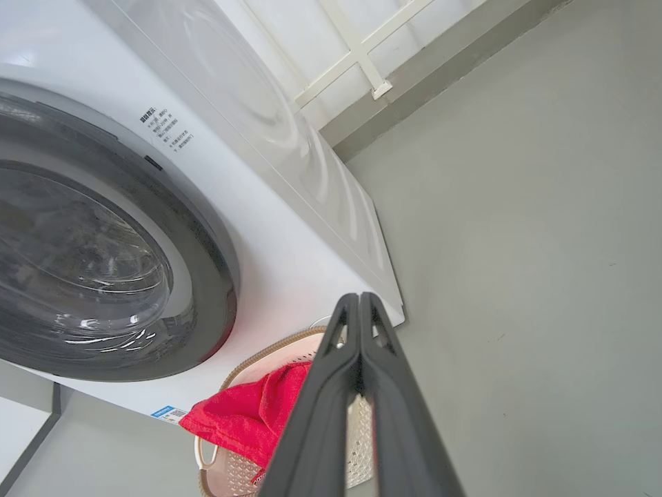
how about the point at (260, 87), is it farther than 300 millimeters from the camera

Yes

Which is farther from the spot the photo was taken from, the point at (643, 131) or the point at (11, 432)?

The point at (11, 432)

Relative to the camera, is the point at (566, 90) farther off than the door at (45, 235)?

Yes

